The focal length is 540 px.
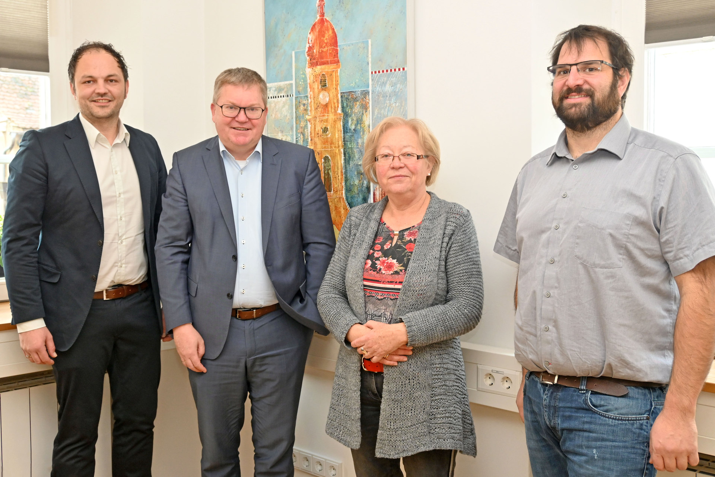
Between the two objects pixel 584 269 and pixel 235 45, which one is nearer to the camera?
pixel 584 269

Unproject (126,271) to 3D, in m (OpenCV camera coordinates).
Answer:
(-0.94, 0.14, 2.20)

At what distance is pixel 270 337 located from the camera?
2.06m

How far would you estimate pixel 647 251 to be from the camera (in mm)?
1302

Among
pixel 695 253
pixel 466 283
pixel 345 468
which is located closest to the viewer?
pixel 695 253

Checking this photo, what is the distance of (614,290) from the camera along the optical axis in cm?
132

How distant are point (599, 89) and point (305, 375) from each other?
1864 mm

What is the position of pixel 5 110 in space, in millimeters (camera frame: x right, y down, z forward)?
(-1899, -689, 2922)

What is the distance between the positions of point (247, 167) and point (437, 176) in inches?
29.8

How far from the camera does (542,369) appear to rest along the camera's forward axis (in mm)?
1451

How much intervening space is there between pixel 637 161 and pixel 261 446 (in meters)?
1.64

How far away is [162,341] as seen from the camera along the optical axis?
279cm

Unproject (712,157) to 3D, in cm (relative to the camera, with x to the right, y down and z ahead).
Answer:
(128, -29, 195)

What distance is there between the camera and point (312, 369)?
8.64ft

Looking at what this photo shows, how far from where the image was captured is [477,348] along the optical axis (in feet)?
6.64

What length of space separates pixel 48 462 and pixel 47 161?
4.65 ft

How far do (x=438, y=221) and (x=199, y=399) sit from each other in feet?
3.72

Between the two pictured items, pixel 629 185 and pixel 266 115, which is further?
pixel 266 115

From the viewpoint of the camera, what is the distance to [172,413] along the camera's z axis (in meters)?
2.86

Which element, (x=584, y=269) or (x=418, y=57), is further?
(x=418, y=57)

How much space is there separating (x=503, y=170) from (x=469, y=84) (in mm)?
360

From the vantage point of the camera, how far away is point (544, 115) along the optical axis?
1967mm

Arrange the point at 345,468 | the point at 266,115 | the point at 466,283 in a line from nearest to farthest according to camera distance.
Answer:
the point at 466,283, the point at 266,115, the point at 345,468
